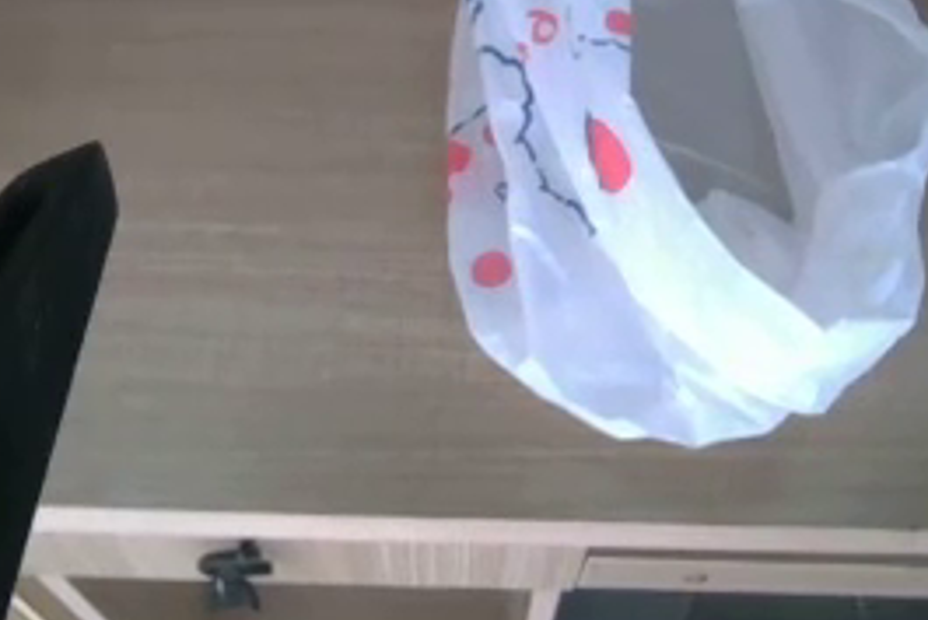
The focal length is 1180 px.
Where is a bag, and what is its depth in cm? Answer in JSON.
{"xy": [702, 68], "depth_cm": 56.6}
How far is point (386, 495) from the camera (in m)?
0.457
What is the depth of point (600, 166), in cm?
41.8
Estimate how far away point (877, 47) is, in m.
0.504
